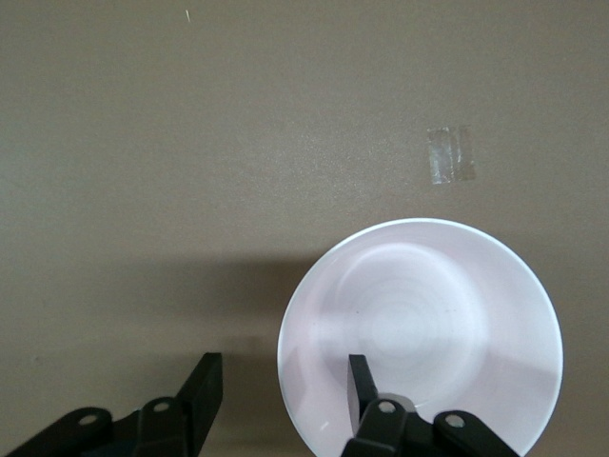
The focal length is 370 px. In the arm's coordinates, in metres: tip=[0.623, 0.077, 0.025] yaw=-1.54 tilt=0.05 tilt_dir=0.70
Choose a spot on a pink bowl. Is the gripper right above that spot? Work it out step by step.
Pink bowl: at (428, 323)
Spot straight below the gripper: (284, 372)
Offset right in the picture ~ 0.074 m
Offset up in the picture ~ 0.010 m
Picture right, in the arm's axes = (cos(yaw), sin(yaw)) = (cos(-1.54), sin(-1.54)) = (0.031, -1.000)
Picture up, in the arm's axes = (-sin(yaw), cos(yaw)) = (1.000, 0.031)
Move = offset right * picture right + offset up * picture up = 0.074 * (0.031, -1.000) + 0.010 * (1.000, 0.031) = (0.012, -0.074) m
Goal = tip + move = (0.623, 0.077) + (0.012, -0.074) = (0.635, 0.003) m
Length of the move = sqrt(0.012**2 + (-0.074)**2) = 0.075 m
Lined up (within 0.02 m)? 0.075 >= 0.02, so no
